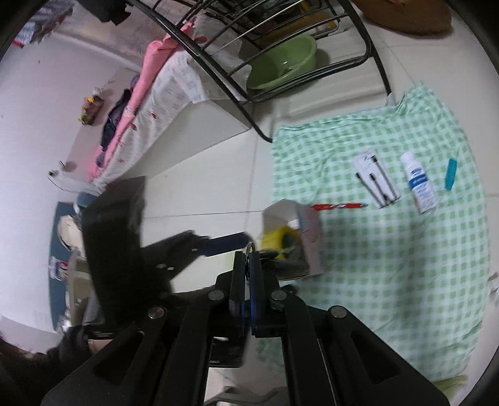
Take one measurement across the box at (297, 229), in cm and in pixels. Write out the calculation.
Real span ≈ 16.6 cm
Edge pixels: (272, 204), (323, 255)
Span in the image = √((323 − 272)² + (255 − 204)²) = 72 px
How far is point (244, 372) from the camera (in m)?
0.443
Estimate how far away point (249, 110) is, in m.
0.732
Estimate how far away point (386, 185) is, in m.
0.341
